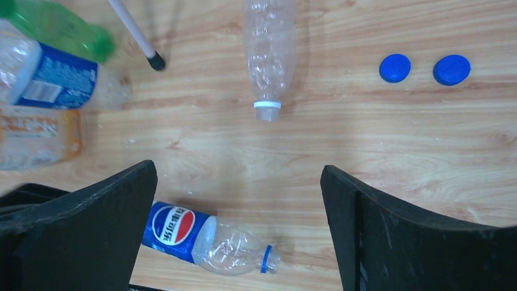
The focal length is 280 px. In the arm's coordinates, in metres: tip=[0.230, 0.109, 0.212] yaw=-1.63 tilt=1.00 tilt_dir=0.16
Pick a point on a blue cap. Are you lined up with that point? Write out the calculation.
Blue cap: pixel (452, 67)
Where the gripper would land if lowered straight down: (298, 162)
Gap right in the picture: about 0.161 m
Gap up in the picture: about 0.095 m
Picture right, in the arm's axes = (cos(yaw), sin(yaw)) = (cos(-1.63), sin(-1.63)) = (-0.059, -0.998)
Picture up, in the arm's axes = (-sin(yaw), cos(yaw)) = (0.998, -0.059)
Move = gap right * picture right + gap up * picture up = 0.161 * (-0.059, -0.998) + 0.095 * (0.998, -0.059) = (0.085, -0.166) m
Goal = tip + move = (0.230, 0.109) + (0.085, -0.166) = (0.315, -0.057) m
Length of the move = sqrt(0.085^2 + (-0.166)^2) = 0.186 m
Lined up (within 0.02 m)? 0.186 >= 0.02, so no
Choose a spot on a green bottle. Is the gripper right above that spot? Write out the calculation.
Green bottle: pixel (42, 19)
Where the gripper would land if lowered straight down: (298, 162)
Gap right in the picture: about -0.294 m
Gap up in the picture: about 0.179 m
Picture right, in the arm's axes = (cos(yaw), sin(yaw)) = (cos(-1.63), sin(-1.63)) = (-0.059, -0.998)
Picture up, in the arm's axes = (-sin(yaw), cos(yaw)) = (0.998, -0.059)
Move = gap right * picture right + gap up * picture up = -0.294 * (-0.059, -0.998) + 0.179 * (0.998, -0.059) = (0.196, 0.283) m
Goal = tip + move = (0.230, 0.109) + (0.196, 0.283) = (0.426, 0.392) m
Length of the move = sqrt(0.196^2 + 0.283^2) = 0.344 m
Lined up (within 0.02 m)? 0.344 >= 0.02, so no
